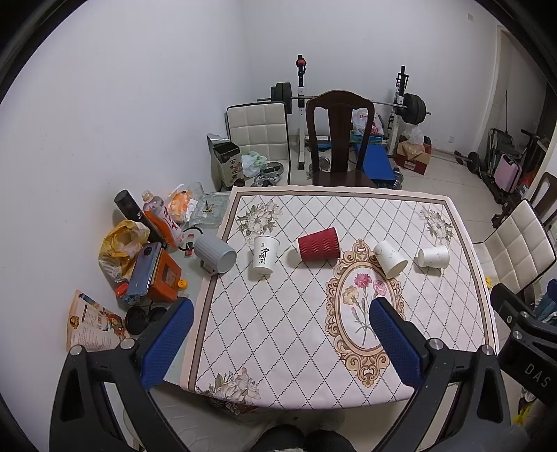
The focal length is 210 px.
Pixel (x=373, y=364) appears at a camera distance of 0.392 metres.
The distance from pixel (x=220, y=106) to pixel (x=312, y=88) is 1.169 metres.
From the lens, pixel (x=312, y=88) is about 1.790 metres away.
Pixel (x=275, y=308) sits 0.508 metres from the camera.
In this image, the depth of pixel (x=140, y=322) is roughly 0.481 metres.
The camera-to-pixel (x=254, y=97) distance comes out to 1.857 metres.
